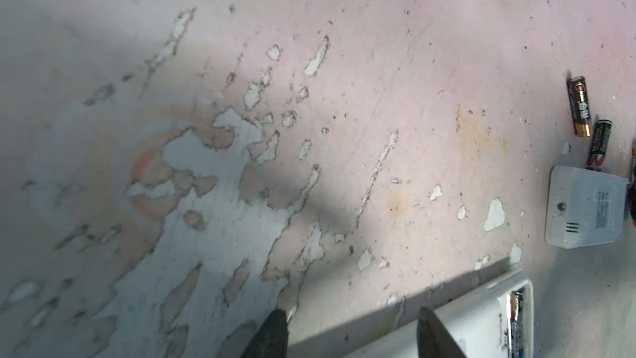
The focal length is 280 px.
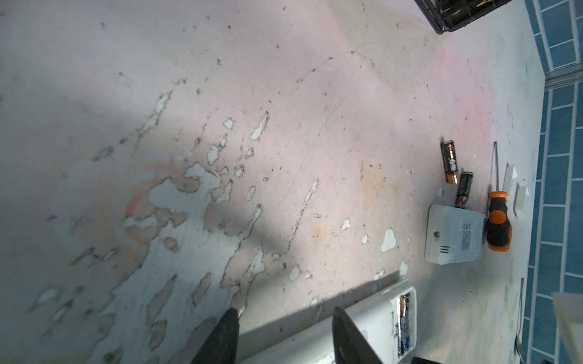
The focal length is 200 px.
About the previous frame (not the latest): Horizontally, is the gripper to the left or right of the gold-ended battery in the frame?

left

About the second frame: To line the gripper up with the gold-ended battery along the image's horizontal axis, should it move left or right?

right

